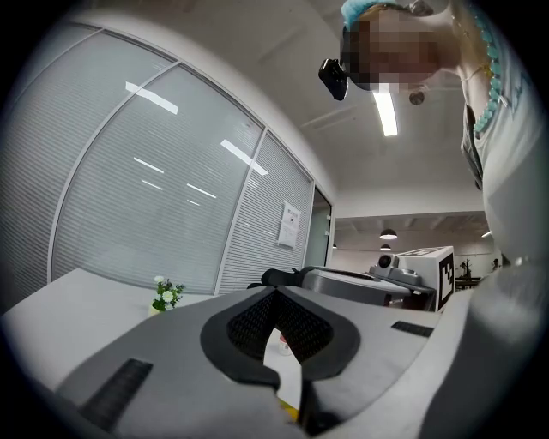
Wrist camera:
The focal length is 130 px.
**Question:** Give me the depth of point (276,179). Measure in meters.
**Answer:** ~1.39 m

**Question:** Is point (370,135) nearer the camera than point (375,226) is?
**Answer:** Yes

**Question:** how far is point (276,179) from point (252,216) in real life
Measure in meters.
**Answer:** ~0.54 m

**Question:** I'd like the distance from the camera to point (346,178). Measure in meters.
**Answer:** ~2.79 m

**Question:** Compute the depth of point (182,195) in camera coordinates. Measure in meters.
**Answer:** ~0.72 m

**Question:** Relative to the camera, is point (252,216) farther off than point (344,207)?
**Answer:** No

